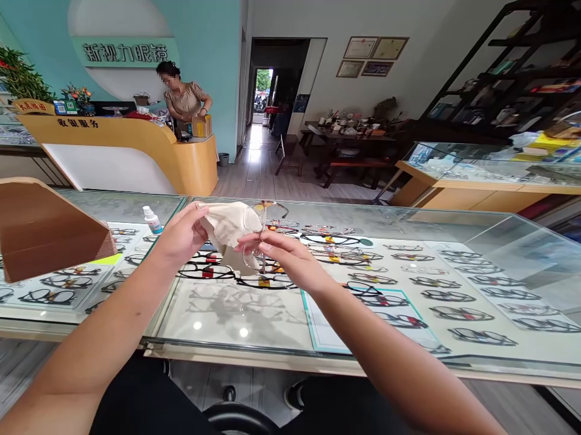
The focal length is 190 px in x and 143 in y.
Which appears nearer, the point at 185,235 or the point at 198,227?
the point at 185,235

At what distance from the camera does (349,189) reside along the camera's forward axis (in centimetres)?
315.4

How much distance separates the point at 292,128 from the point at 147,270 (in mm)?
5004

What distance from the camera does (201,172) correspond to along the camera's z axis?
1.77 metres

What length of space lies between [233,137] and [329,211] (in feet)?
8.87

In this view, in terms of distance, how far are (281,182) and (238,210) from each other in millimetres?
2668

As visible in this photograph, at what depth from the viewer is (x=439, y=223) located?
1219mm

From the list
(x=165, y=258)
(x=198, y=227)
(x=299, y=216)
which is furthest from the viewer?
(x=299, y=216)

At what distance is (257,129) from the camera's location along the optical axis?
7.12m

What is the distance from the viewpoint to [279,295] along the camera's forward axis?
0.60 metres

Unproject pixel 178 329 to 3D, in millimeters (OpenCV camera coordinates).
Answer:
(-282, 388, 427)

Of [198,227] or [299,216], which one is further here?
[299,216]

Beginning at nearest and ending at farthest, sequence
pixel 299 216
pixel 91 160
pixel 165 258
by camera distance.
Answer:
pixel 165 258
pixel 299 216
pixel 91 160

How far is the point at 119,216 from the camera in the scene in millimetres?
741

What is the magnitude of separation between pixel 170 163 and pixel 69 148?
38.50 inches

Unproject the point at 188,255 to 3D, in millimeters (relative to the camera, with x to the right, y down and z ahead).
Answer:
(-160, 82, 268)

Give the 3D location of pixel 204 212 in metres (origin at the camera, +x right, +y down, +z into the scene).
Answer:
(-0.126, -0.009, 0.257)

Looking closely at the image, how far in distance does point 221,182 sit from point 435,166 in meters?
2.25

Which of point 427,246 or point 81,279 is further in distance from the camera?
point 427,246

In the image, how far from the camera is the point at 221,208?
271 millimetres

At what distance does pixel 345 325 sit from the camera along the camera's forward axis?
0.29 m

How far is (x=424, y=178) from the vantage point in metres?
2.18

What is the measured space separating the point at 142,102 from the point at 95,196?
2609 millimetres
